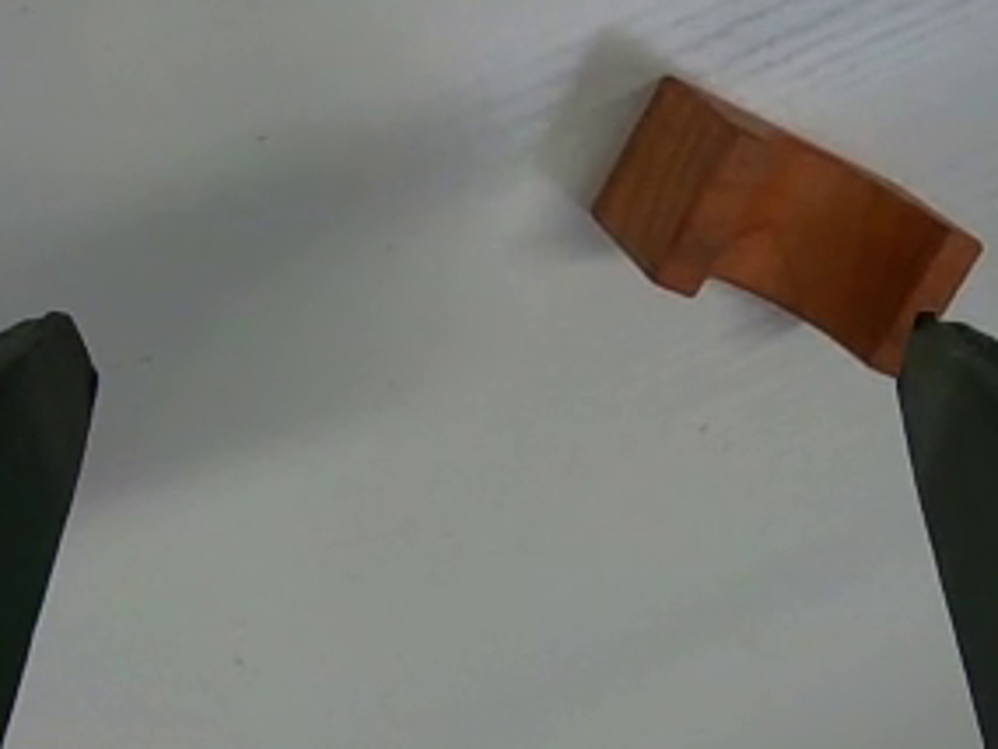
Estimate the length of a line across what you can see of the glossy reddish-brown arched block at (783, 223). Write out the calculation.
Actual size: about 3.0 cm
Edge pixels: (749, 292), (821, 148)
Apparent size = sqrt((821 - 749)^2 + (292 - 148)^2) = 161 px
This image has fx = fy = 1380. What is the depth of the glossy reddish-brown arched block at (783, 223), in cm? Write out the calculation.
Depth = focal length * actual size / apparent size = 1380 * 3.0 / 161 = 25.7 cm
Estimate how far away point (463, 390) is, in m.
0.25
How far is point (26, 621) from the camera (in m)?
0.13
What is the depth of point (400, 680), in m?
0.27
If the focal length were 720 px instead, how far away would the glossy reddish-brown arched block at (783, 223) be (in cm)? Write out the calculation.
Depth = focal length * actual size / apparent size = 720 * 3.0 / 161 = 13.4 cm
